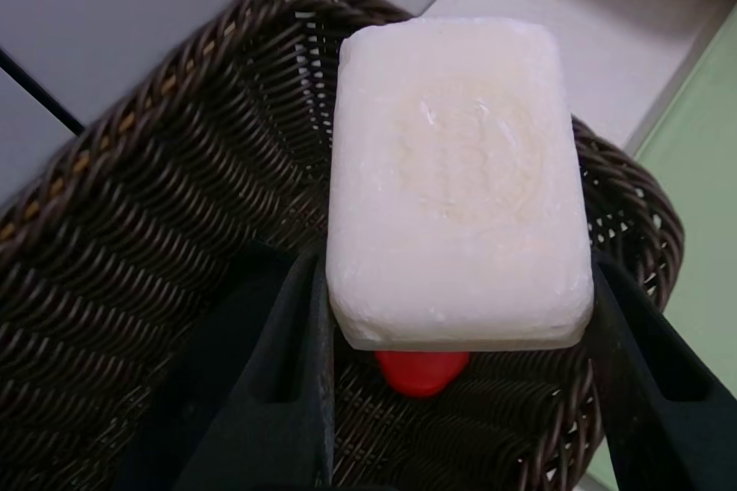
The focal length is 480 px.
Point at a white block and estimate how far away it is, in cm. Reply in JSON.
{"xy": [460, 252], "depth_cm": 10.9}
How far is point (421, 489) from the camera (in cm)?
19.2
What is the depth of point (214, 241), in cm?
23.5
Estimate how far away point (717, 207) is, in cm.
28.9
